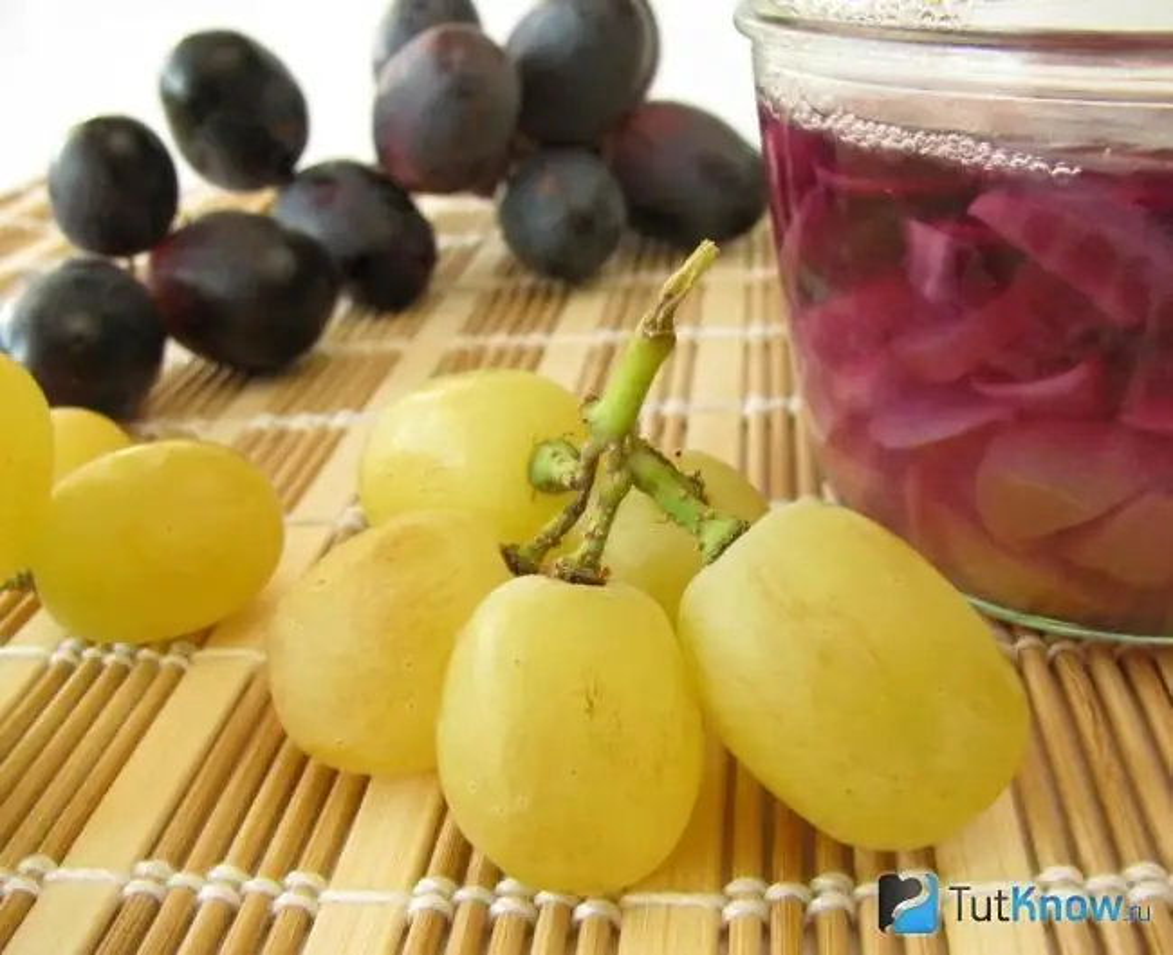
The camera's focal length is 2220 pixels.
Euclidean distance the green stem at (621, 455) to the dark purple grape at (244, 289): 10 cm
the spot at (1083, 338) z-depth: 18 cm
the green grape at (854, 677) camera depth: 16 cm
measured depth of the grape bunch at (627, 634): 16 cm
distance to the dark purple grape at (244, 289) minus distance to the green stem at (621, 455): 9 cm
